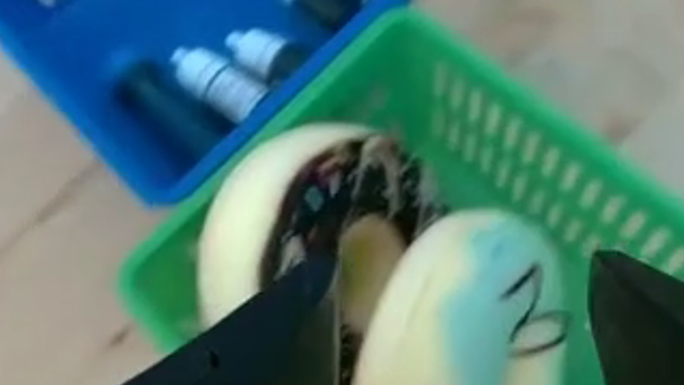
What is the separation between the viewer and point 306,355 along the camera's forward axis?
0.270 feet

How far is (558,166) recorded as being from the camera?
0.189m

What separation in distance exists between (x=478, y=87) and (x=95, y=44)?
167mm

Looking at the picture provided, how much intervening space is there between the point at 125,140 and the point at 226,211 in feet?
0.258

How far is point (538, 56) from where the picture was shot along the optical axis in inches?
9.80

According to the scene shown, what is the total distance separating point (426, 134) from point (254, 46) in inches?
2.81

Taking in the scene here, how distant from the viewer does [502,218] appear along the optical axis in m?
0.158

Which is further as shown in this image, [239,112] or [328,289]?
[239,112]

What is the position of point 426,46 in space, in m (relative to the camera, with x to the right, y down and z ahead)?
(0.025, -0.042, 0.199)

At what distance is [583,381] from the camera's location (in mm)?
206

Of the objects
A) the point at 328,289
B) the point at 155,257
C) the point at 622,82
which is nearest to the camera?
the point at 328,289

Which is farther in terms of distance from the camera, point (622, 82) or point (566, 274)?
point (622, 82)

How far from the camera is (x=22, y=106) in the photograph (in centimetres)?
28.7

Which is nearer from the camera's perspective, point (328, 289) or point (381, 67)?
point (328, 289)

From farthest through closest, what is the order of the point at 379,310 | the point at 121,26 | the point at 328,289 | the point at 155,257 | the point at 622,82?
the point at 121,26
the point at 622,82
the point at 155,257
the point at 379,310
the point at 328,289

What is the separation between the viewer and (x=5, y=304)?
25.7 cm

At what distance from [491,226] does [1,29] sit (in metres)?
0.167

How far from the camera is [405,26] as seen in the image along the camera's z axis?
0.199 metres

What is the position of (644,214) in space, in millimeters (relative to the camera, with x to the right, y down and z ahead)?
(77, 5, 173)

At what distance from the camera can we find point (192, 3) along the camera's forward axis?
0.280m

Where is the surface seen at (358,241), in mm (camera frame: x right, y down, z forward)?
(4, 12, 177)

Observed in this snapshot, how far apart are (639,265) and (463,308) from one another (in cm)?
5.3

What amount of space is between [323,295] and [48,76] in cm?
16.0
